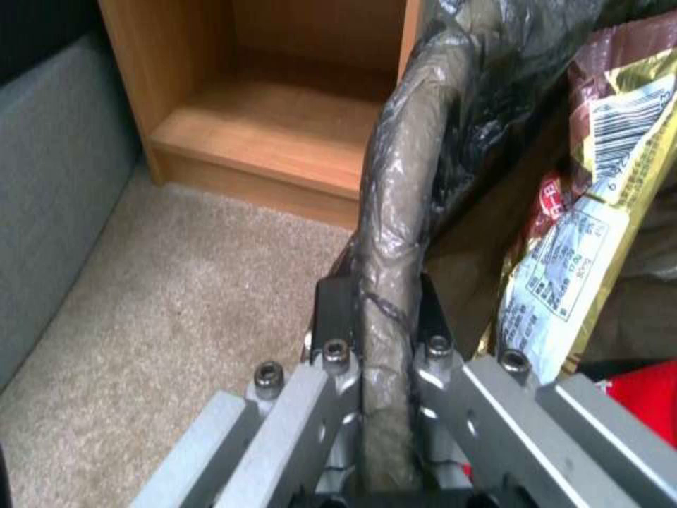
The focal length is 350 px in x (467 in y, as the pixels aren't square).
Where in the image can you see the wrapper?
(585,232)

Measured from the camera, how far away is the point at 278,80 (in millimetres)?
656

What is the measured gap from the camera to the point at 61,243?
437mm

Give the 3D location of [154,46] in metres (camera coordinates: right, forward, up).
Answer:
(-0.281, 0.519, 0.240)

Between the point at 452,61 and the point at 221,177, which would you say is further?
the point at 221,177

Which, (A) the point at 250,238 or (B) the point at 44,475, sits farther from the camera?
(A) the point at 250,238

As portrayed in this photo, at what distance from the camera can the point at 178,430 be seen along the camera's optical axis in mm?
370

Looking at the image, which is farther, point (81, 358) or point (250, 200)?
point (250, 200)

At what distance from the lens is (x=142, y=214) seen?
544 mm

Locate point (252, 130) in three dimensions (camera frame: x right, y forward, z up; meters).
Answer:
(-0.141, 0.563, 0.154)

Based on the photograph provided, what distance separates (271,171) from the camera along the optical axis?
0.519m

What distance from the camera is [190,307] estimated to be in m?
0.455

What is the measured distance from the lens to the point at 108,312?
44.6 cm

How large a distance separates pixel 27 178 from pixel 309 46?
50.1cm

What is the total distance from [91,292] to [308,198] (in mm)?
316

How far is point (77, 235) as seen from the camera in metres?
0.463

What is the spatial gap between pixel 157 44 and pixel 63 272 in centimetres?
28.3

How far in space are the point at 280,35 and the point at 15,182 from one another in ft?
1.612
